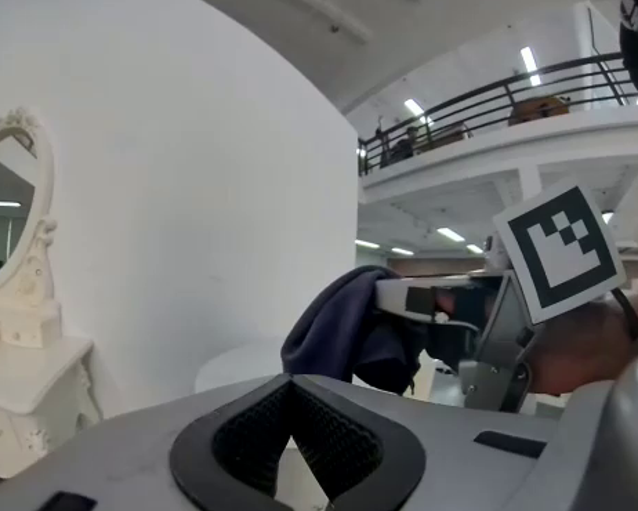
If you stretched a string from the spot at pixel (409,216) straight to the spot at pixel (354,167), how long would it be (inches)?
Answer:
About 127.2 inches
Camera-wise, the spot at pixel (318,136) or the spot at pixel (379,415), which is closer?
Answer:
The spot at pixel (379,415)
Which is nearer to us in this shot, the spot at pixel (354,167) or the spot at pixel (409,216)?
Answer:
The spot at pixel (354,167)
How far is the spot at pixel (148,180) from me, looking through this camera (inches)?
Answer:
About 23.5 inches
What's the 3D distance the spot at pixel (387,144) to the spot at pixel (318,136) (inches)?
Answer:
About 111.3 inches
